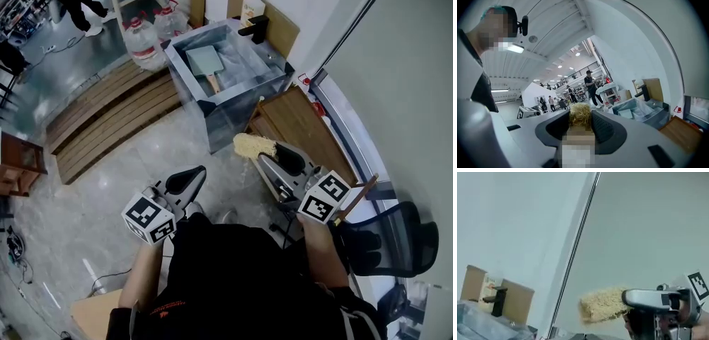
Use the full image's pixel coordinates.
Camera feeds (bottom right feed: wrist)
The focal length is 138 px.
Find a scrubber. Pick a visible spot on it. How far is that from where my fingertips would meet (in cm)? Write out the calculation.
Where the fingertips would meet: at (592, 330), depth ≈ 11.0 cm
Scrubber: at (602, 303), depth ≈ 20.7 cm
Forward = object depth − fingertip depth = 20.7 − 11.0 = 9.7 cm
Right of the fingertips ≈ 2.2 cm
Down from the fingertips ≈ 0.4 cm
Total distance = √(forward² + right² + down²) = √(9.7² + 2.2² + 0.4²) = 10.0 cm
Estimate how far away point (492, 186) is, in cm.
96.7
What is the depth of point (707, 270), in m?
0.92
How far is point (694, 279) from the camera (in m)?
0.22
